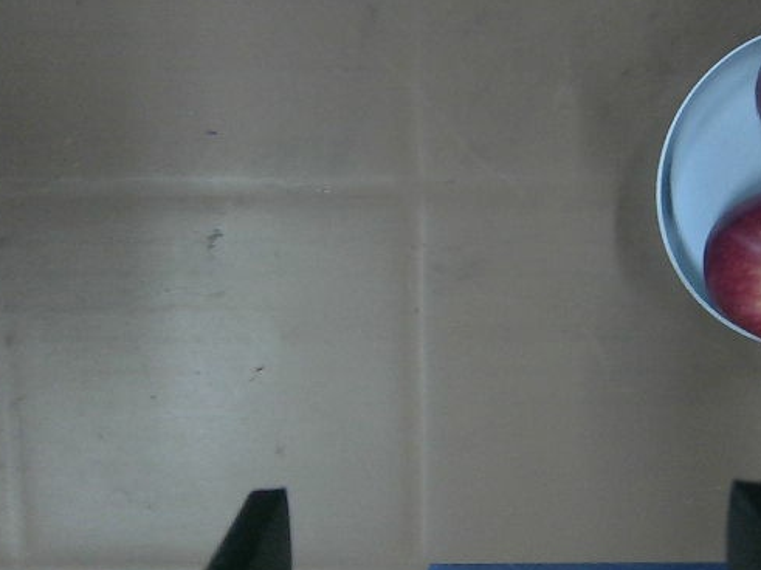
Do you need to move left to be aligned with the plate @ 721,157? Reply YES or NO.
NO.
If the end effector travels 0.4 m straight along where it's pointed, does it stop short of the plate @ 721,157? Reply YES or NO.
NO.
